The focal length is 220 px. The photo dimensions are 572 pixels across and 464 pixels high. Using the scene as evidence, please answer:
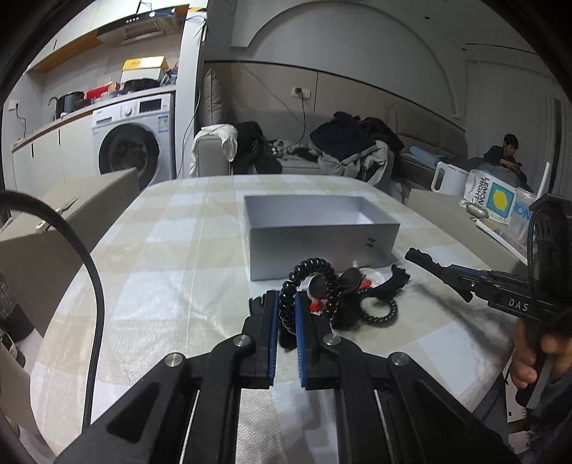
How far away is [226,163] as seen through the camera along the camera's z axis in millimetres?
1131

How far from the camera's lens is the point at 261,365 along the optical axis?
0.065 m

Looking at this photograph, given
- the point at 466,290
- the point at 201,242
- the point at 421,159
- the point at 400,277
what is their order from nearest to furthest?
the point at 466,290 → the point at 400,277 → the point at 201,242 → the point at 421,159

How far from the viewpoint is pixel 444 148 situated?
2208mm

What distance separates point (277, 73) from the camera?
1514 millimetres

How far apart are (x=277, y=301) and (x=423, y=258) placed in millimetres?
179

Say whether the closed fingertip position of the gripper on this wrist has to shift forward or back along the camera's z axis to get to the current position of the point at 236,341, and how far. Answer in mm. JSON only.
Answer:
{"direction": "back", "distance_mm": 58}

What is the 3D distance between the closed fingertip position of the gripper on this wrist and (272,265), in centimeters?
9.8

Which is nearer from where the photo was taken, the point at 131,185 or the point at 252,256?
the point at 252,256

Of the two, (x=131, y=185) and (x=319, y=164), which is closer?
(x=131, y=185)

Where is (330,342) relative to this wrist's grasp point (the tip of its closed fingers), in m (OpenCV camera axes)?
(0.017, 0.001, -0.057)

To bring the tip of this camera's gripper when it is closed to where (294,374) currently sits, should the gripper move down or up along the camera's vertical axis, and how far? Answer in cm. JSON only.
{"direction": "down", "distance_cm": 6.4}

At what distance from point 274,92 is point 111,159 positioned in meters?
1.420

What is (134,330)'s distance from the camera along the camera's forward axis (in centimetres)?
15.5

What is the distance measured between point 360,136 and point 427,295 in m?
1.396

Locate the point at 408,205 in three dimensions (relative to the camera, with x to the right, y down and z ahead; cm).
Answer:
(34.6, -10.8, 54.6)

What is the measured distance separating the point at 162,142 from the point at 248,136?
1.848 feet

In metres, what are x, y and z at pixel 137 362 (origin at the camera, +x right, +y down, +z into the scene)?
(-0.120, 0.096, 0.129)

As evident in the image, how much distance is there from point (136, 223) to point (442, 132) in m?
3.296

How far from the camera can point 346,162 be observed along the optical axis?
4.272 ft

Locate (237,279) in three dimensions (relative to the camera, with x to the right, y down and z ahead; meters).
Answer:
(-0.052, 0.039, 0.237)

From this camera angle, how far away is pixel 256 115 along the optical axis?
156.7cm

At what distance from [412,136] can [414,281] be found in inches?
100.38

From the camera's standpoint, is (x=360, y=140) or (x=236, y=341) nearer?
(x=236, y=341)

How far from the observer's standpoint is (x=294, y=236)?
0.217 meters

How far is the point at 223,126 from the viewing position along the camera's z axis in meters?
1.117

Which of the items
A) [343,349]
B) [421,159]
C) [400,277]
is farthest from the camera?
[421,159]
